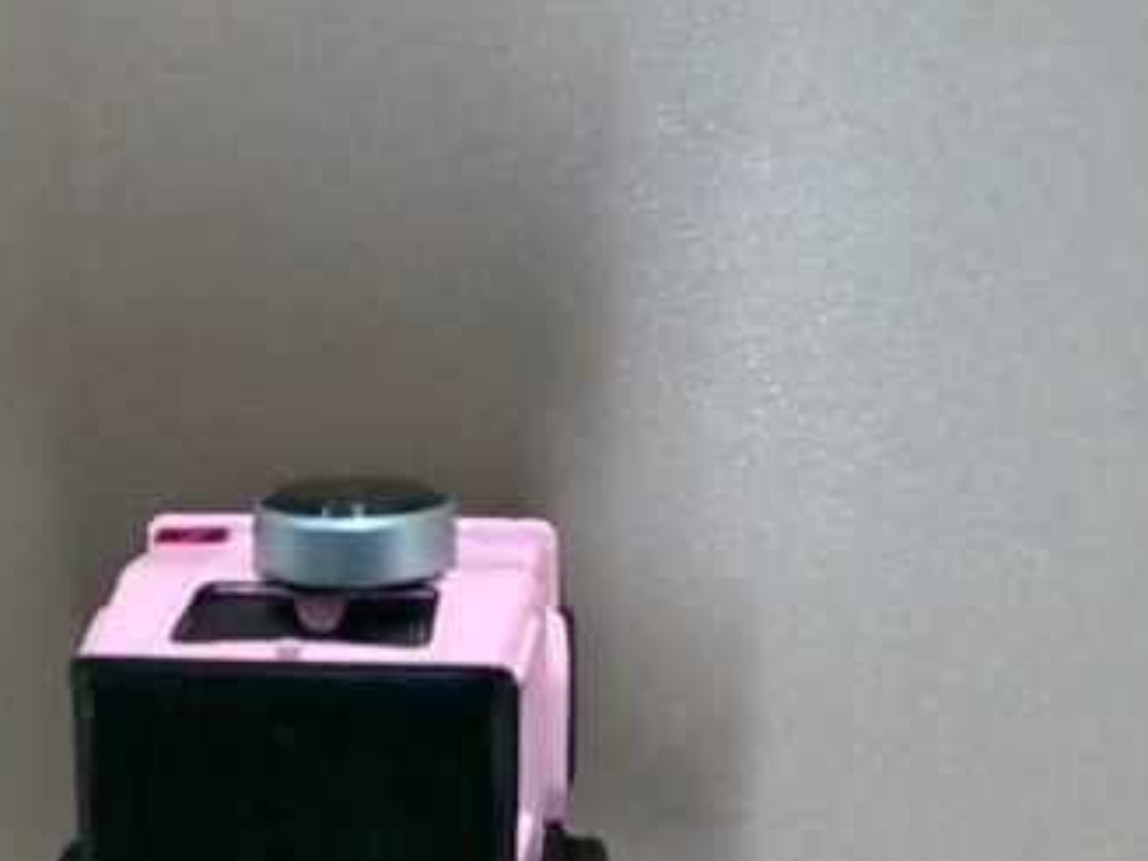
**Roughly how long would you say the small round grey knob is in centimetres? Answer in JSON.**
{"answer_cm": 1.9}

